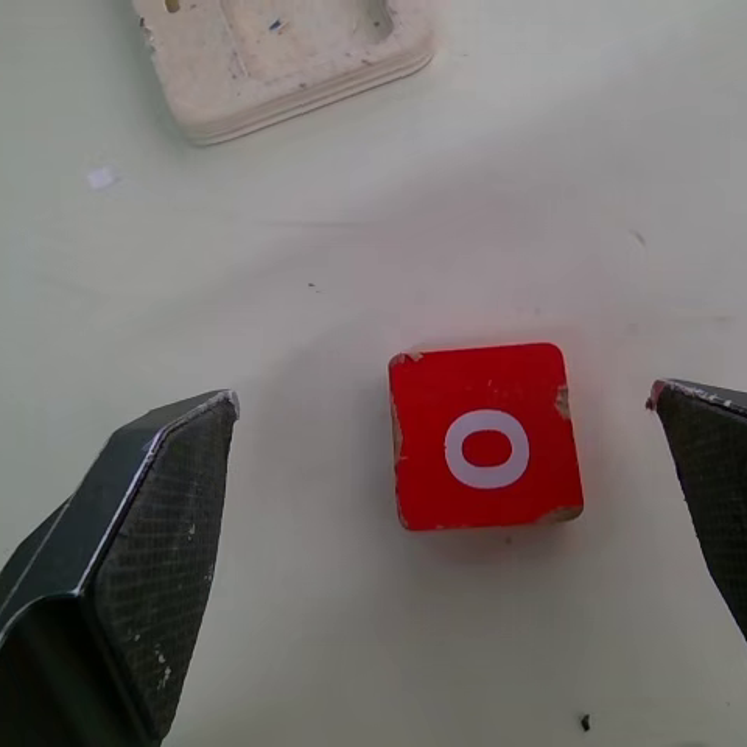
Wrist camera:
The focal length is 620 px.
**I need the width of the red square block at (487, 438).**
1.2 inches.

